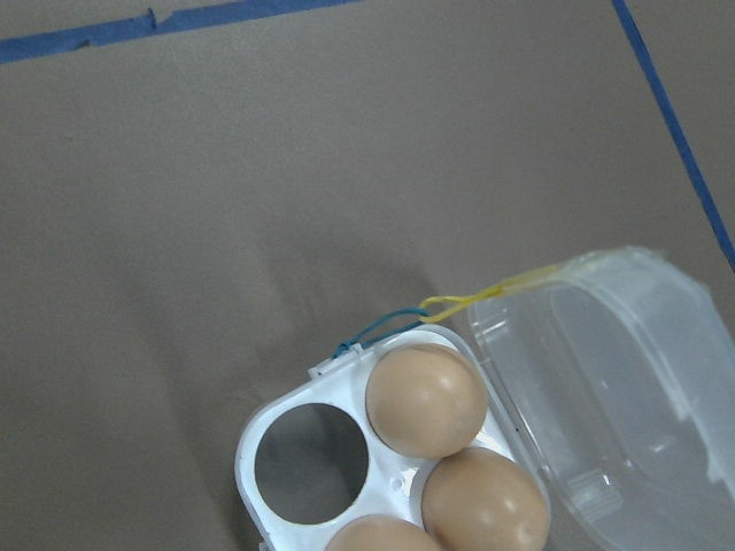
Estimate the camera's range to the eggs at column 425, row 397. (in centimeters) 18.5 cm
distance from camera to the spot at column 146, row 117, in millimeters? 224 mm
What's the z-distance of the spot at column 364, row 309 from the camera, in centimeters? 23.7 cm
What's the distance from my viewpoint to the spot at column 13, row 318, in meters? 0.198 m
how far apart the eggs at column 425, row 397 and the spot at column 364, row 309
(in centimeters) 6.3 cm
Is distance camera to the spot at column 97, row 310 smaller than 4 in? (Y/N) N
